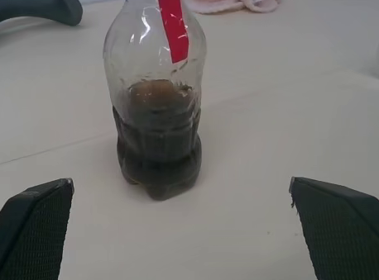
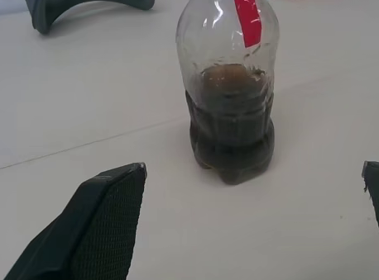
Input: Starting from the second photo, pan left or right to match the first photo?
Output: right
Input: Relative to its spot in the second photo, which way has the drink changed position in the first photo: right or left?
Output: left
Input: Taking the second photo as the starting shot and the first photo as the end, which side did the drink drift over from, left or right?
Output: right
